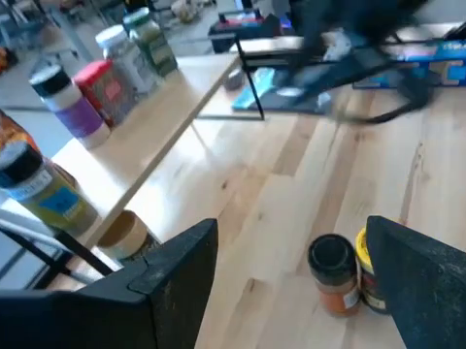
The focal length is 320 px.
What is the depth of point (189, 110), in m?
0.456
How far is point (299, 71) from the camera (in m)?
0.288
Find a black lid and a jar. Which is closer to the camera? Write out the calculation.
Black lid: pixel (331, 257), depth ~ 29.1 cm
Jar: pixel (148, 38), depth ~ 50.4 cm
Compare the depths: 29.1 < 50.4
Closer: black lid
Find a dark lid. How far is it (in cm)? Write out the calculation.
Pixel: (49, 80)
Edges: (35, 89), (64, 70)
Size in pixels = sqrt((64 - 35)**2 + (89 - 70)**2) = 35 px
True size ~ 4.2 cm
Depth = focal length * true size / size in pixels = 320 * 4.2 / 35 = 38.4 cm
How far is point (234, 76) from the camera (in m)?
0.759
